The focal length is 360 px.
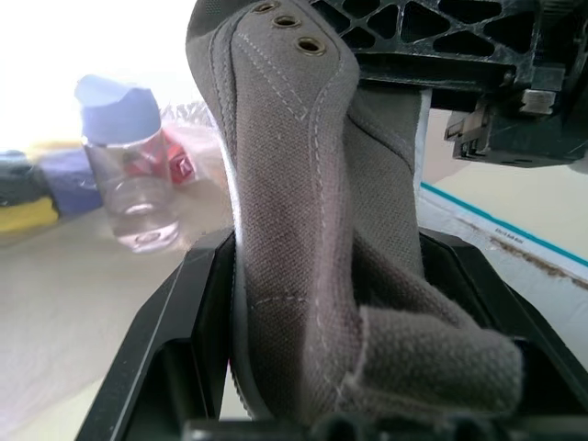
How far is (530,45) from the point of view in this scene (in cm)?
8.6

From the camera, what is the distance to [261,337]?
0.068 metres

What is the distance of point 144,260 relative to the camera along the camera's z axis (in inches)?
11.72

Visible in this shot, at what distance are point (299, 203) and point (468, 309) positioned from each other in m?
0.037

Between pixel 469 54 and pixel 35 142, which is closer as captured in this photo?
pixel 469 54

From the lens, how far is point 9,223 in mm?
282

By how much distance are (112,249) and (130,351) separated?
274 millimetres

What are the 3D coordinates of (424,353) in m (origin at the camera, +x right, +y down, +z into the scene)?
(0.021, 0.021, 0.057)

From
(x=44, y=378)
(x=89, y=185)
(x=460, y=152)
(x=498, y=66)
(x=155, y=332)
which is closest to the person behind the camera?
(x=155, y=332)

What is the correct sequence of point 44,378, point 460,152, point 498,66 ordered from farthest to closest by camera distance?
point 44,378 → point 460,152 → point 498,66

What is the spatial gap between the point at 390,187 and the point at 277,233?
0.030 metres

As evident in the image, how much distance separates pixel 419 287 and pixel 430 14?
71 mm

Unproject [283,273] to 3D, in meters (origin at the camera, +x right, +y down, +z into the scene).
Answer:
(-0.002, 0.010, 0.068)

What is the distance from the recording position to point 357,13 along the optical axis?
0.096 metres

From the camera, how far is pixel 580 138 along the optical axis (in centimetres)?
9.3

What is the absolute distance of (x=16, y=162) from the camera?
0.279 meters

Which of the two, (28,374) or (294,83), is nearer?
(294,83)

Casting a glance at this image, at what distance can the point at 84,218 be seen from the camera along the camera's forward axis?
1.064 feet

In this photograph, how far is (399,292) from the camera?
0.063 metres

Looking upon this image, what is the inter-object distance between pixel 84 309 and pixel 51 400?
66 mm

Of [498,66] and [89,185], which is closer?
[498,66]

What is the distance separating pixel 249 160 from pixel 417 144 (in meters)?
0.048

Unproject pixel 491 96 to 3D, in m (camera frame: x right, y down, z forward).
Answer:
(0.052, -0.033, 0.094)
